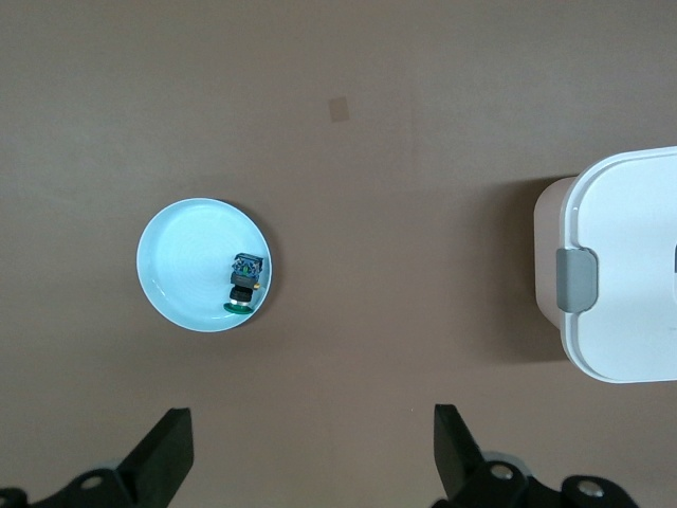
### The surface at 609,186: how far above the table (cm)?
Its height is 15.2 cm.

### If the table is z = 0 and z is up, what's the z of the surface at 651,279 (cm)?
It's 15.6 cm up.

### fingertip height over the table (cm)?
The tips are 40.4 cm up.

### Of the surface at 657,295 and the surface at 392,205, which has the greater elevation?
The surface at 657,295 is higher.

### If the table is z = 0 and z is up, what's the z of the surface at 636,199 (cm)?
Its height is 15.3 cm.

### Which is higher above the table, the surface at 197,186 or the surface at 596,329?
The surface at 596,329 is higher.

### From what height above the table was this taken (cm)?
The camera is at 55.5 cm.

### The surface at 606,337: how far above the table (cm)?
Its height is 15.6 cm.

